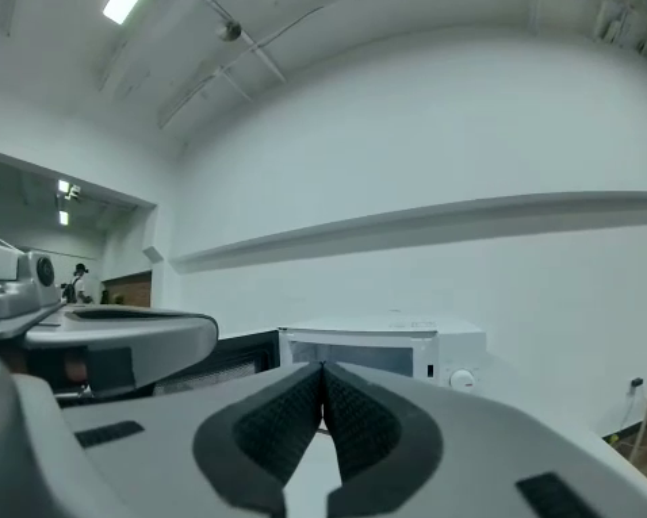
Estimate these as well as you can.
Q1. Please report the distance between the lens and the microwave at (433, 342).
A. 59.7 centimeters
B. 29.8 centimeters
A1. B

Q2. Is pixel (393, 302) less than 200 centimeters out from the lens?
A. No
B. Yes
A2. B

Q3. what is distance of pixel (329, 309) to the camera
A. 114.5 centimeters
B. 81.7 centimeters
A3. A

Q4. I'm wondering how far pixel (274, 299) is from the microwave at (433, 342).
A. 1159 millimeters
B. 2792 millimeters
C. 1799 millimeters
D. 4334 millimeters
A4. A

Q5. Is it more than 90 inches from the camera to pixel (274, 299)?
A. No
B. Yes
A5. A

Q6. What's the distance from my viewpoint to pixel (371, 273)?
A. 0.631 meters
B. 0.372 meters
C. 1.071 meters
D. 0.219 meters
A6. C

